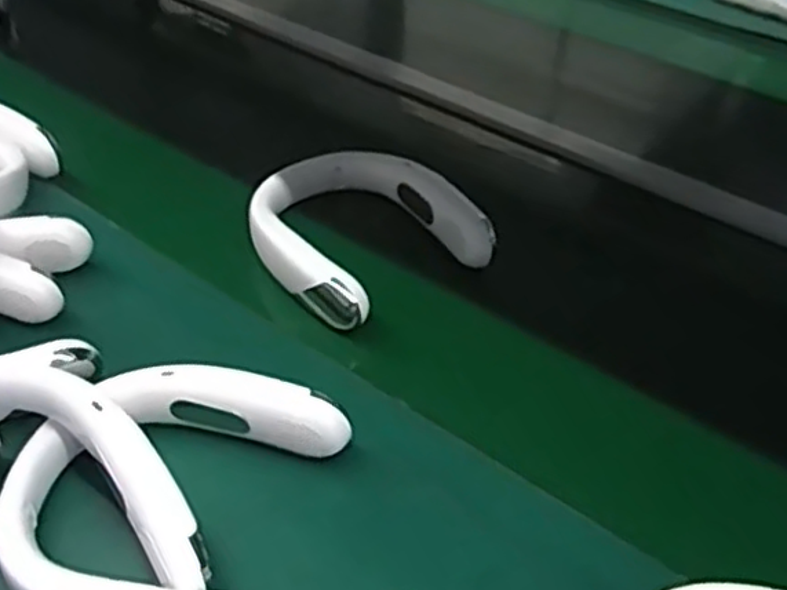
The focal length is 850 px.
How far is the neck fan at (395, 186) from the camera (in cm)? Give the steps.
Opposite edges: (268, 271), (454, 184)
Physical span ≈ 20.0 cm
Span in pixels = sqrt((454 - 268)^2 + (271 - 184)^2) = 205 px
Distance from the camera = focal length * physical span / span in pixels = 850 * 20.0 / 205 = 82.9 cm
